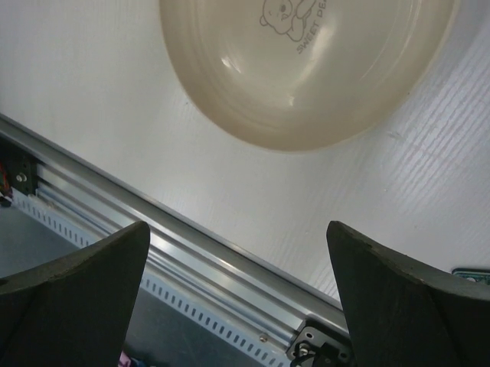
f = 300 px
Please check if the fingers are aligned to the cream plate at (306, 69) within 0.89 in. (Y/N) N
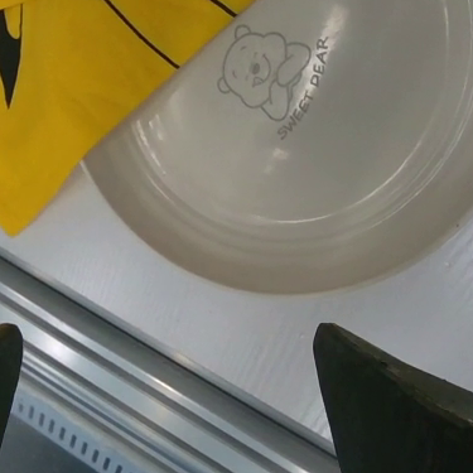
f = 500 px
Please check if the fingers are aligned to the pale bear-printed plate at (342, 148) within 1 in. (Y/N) N
